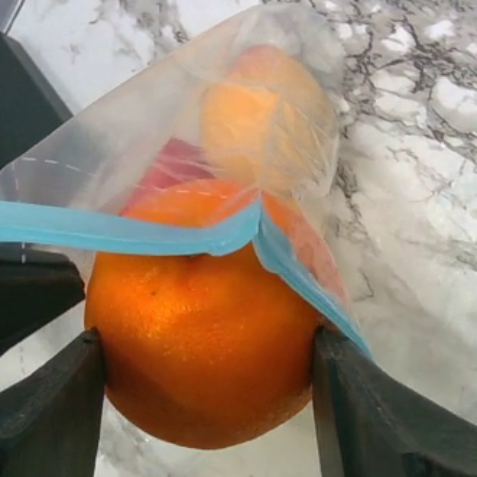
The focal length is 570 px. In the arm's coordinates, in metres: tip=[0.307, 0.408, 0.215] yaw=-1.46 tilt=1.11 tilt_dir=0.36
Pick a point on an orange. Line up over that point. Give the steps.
Orange: at (205, 336)
Where the gripper would land: (219, 345)
Gap right in the picture ~ 0.006 m (measured parallel to the ground, though from here the point appears left of the landing spot)
Gap up in the picture ~ 0.001 m
Picture right, in the arm's axes = (cos(yaw), sin(yaw)) = (cos(-1.46), sin(-1.46)) = (0.111, -0.994)
Picture up, in the arm's axes = (-sin(yaw), cos(yaw)) = (0.994, 0.111)
Move = gap right * picture right + gap up * picture up = 0.006 * (0.111, -0.994) + 0.001 * (0.994, 0.111) = (0.002, -0.006) m
Target = tip + move = (0.307, 0.408) + (0.002, -0.006) = (0.309, 0.402) m
Distance to move = sqrt(0.002**2 + (-0.006)**2) = 0.006 m
Already lined up (within 0.02 m)? 0.006 < 0.02, so yes
